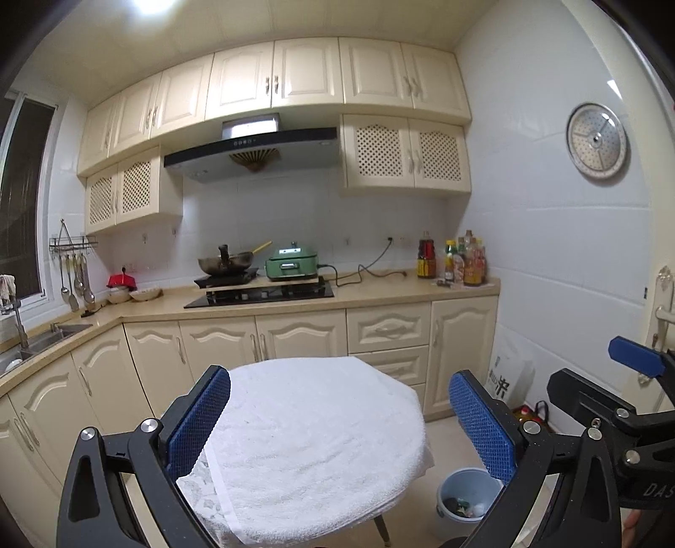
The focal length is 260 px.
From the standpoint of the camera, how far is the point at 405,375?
124.4 centimetres

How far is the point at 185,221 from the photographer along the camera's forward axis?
147.3 cm

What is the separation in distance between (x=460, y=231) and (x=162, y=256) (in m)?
1.989

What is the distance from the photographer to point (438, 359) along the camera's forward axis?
49.22 inches

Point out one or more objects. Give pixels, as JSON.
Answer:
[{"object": "sink", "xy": [38, 342]}]

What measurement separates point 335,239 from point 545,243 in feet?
3.850

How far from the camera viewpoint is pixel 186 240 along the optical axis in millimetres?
1495

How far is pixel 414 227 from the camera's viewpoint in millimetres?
1664

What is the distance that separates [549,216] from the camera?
2.497ft

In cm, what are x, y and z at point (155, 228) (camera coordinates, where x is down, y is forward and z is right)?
(-39.3, 145.2, -119.7)

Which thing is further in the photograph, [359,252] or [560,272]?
[359,252]

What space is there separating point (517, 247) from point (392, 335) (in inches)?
28.90

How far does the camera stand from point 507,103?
83.1 cm

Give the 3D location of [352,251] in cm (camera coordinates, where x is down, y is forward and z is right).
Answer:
(-22.0, 163.7, 11.5)

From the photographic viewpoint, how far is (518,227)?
0.989 m

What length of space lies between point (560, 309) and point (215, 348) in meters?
1.422

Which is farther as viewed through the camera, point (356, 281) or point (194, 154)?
point (356, 281)

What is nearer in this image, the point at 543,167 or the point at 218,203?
the point at 543,167
